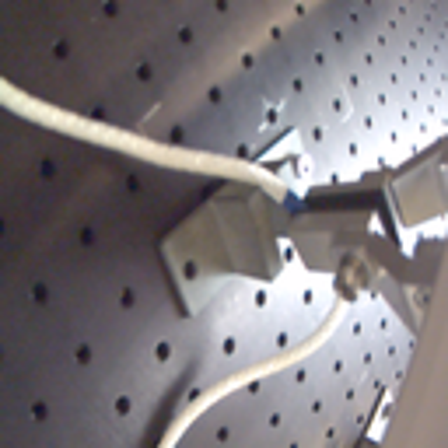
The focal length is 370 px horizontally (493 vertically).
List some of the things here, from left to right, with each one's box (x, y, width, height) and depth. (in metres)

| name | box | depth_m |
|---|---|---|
| white cable | [158, 298, 192, 150] | 0.159 |
| grey metal bracket | [161, 130, 151, 185] | 0.157 |
| grey metal bracket | [357, 388, 39, 60] | 0.251 |

